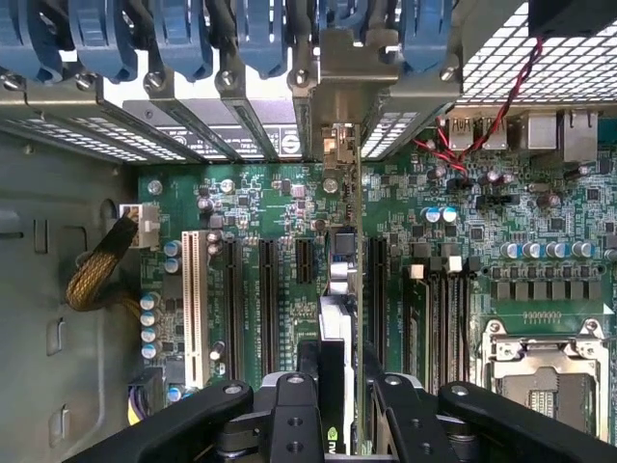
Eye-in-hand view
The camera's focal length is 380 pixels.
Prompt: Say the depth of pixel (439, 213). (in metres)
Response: about 0.207 m

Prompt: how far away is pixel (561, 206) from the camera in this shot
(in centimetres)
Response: about 21.5 cm

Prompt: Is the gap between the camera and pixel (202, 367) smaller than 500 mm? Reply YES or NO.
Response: YES

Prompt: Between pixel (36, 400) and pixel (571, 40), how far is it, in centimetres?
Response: about 22.7 cm

